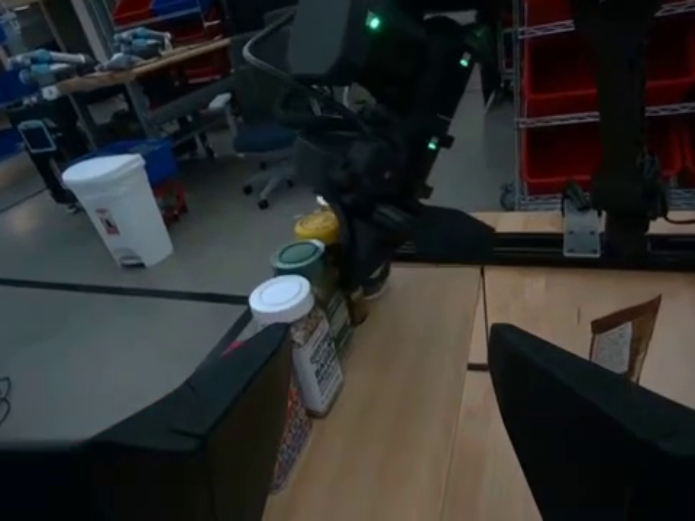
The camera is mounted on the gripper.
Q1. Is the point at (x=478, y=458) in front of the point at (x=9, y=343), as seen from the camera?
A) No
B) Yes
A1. B

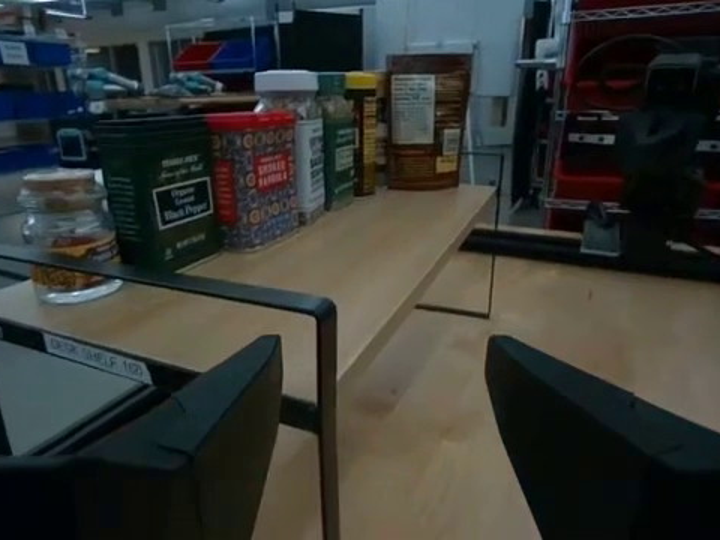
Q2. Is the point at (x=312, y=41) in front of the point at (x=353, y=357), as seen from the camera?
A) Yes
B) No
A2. B

